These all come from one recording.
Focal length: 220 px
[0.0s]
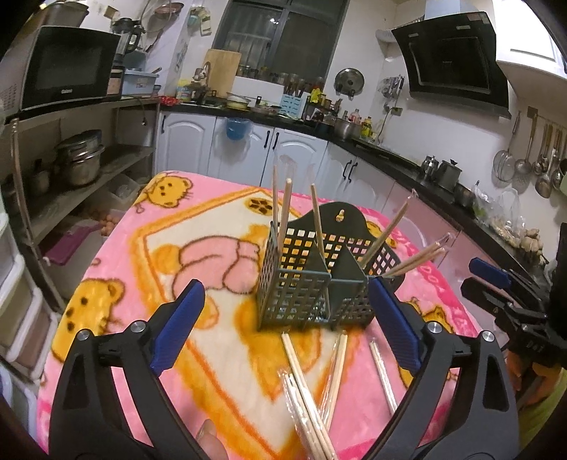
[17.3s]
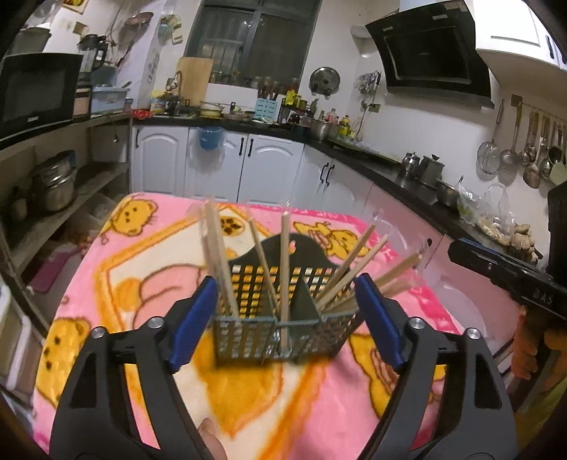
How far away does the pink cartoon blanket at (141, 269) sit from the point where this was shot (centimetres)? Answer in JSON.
{"result_cm": 32.8}
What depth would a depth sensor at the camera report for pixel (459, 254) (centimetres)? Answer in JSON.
{"result_cm": 12.6}
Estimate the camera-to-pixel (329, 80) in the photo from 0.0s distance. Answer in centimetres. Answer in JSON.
{"result_cm": 172.5}
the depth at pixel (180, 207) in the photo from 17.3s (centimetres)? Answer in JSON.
{"result_cm": 54.7}
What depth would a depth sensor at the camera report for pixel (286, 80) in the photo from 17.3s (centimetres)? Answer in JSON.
{"result_cm": 173.3}
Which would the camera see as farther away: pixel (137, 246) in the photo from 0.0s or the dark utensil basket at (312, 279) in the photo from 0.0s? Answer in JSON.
{"result": "pixel (137, 246) in the photo from 0.0s"}
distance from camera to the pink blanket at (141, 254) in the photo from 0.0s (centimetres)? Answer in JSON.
{"result_cm": 30.3}
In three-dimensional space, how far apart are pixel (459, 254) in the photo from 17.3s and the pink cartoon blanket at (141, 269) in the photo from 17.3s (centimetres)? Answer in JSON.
{"result_cm": 44.2}
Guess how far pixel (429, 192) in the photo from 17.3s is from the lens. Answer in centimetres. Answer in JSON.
{"result_cm": 74.3}
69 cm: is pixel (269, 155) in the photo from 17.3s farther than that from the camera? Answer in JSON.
{"result": true}
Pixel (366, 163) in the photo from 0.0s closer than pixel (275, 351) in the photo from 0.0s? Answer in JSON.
{"result": false}
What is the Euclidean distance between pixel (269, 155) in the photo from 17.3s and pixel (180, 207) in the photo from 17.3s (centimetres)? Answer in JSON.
{"result_cm": 105.2}
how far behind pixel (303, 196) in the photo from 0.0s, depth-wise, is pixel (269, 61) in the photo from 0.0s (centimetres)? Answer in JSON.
{"result_cm": 95.3}
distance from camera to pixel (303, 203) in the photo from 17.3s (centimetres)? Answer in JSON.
{"result_cm": 147.6}
